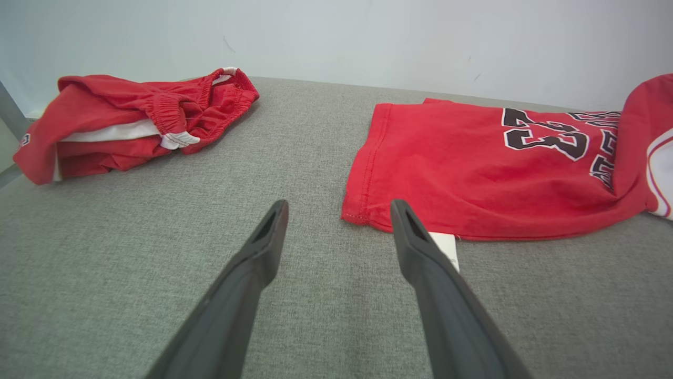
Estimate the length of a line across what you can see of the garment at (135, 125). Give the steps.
Actual span ≈ 7.2 cm
Edge pixels: (128, 80), (142, 163)
Span in the image = √((142 − 128)² + (163 − 80)²) = 84 px
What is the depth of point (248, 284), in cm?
7.0
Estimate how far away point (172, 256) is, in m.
0.166
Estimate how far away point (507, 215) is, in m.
0.185
